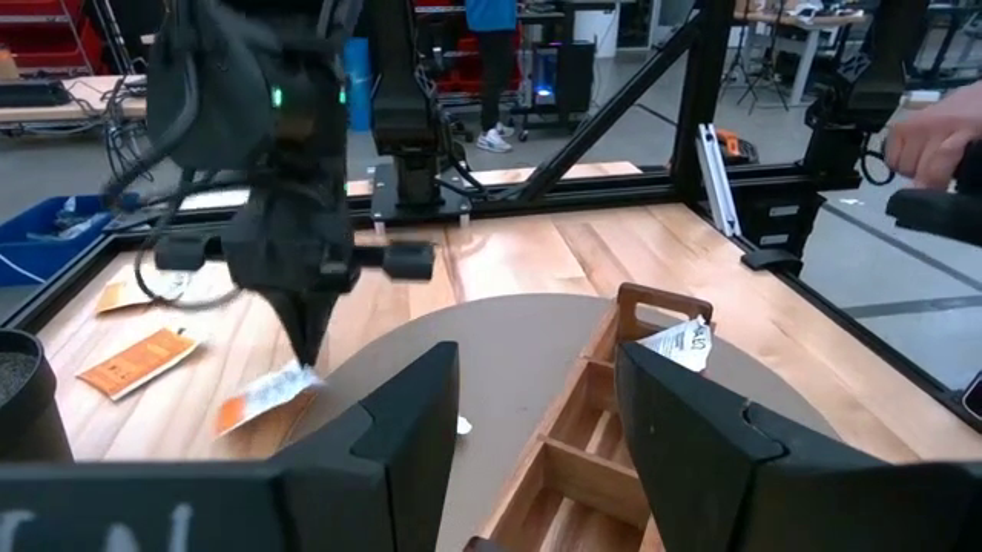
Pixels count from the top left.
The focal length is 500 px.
The sachet at (x=674, y=341) has a depth from the camera of 12.7 inches.
Relative to the jaws, the side-to-side position of the sachet at (x=674, y=341) is 4.2 inches right.
